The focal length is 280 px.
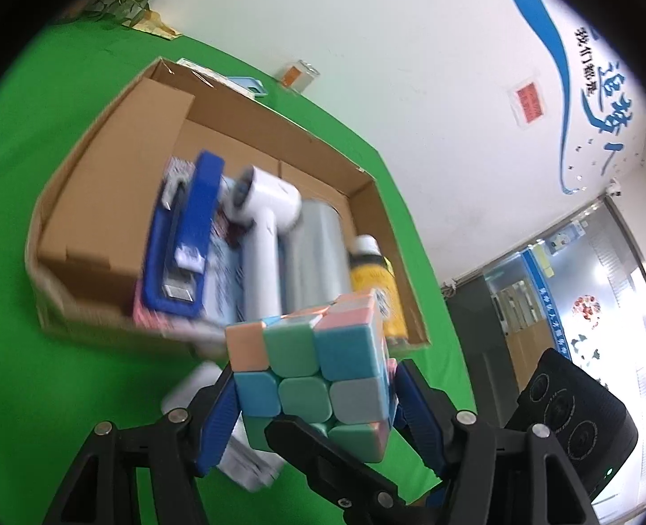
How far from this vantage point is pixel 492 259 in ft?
6.25

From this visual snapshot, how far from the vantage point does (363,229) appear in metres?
0.48

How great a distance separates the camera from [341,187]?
0.50m

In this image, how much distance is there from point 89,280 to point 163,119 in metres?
0.17

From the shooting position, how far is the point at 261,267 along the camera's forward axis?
0.20m

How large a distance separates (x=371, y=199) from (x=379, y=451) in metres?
0.45

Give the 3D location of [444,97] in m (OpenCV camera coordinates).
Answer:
(0.422, -0.592, 0.772)

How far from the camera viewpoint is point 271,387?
0.317ft

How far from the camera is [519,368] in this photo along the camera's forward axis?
1564 millimetres

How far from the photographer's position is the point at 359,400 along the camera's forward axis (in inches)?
3.51

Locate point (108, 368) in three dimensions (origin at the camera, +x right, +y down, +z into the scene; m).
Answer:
(-0.149, 0.069, 0.136)

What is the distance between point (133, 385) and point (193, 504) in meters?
0.15

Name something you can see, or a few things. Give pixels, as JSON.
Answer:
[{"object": "green counter", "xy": [52, 403]}]

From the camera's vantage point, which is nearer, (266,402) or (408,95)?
(266,402)

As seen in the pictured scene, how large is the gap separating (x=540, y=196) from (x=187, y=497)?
6.221 ft

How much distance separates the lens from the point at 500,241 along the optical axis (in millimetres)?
1668

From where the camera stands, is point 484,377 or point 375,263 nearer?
point 375,263

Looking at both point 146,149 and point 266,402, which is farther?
point 146,149
